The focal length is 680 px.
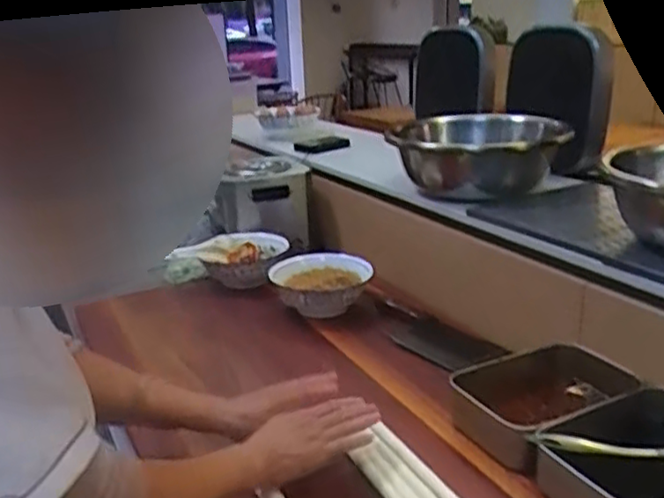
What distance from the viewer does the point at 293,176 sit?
4.881 feet

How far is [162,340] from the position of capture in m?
1.27

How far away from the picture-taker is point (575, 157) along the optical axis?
49.81 inches

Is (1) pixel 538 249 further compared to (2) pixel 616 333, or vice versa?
(2) pixel 616 333

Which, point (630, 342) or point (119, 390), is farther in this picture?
point (630, 342)

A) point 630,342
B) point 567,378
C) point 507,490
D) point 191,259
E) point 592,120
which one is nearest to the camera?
point 507,490

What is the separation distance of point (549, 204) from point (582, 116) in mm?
218

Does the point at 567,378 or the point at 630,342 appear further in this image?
the point at 630,342

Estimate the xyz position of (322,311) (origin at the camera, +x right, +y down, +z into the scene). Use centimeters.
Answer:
(-1.7, 11.4, 124.4)

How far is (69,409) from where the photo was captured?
495mm

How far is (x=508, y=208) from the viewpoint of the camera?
111.2 cm

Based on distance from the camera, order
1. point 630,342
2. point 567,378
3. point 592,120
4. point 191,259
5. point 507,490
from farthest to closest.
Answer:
point 630,342 > point 191,259 > point 592,120 > point 567,378 > point 507,490

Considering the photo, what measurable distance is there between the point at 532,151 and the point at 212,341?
26.85 inches

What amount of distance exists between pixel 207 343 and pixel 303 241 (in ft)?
1.32

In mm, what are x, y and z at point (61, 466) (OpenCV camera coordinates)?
(-190, 153, 473)

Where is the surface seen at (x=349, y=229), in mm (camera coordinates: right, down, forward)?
(41, -47, 1604)

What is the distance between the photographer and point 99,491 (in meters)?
0.47

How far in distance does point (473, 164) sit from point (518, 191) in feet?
0.30

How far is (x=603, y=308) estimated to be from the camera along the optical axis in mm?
1562

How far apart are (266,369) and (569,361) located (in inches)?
24.09

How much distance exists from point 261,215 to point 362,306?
406 millimetres

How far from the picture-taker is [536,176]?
1.16m

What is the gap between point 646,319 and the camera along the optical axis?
146.4cm
